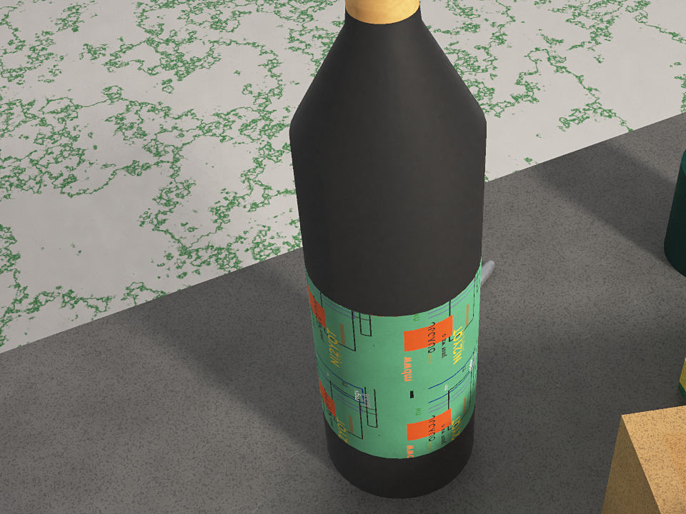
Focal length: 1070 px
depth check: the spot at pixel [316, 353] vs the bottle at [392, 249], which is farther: The spot at pixel [316, 353]
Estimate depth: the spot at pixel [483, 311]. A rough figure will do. 704 millimetres
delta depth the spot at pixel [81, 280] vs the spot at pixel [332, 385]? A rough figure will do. 1274 millimetres
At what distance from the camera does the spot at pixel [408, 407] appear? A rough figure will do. 547 millimetres
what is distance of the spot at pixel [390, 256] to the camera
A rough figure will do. 470 millimetres
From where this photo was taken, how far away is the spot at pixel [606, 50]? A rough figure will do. 2225 millimetres
